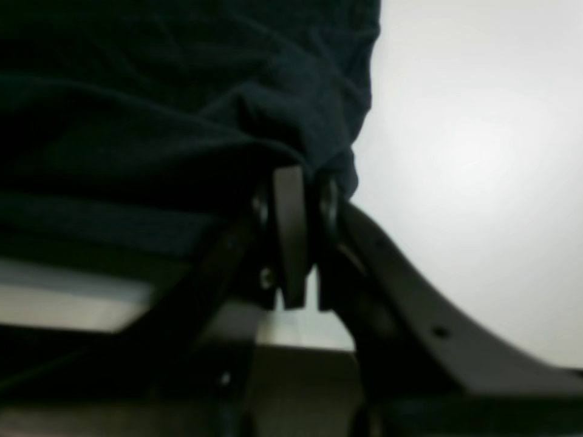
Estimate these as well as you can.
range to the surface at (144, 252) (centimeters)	13.3
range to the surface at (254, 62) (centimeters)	14.1
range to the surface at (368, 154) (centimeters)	14.6
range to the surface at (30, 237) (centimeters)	13.4
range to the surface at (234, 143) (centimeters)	13.0
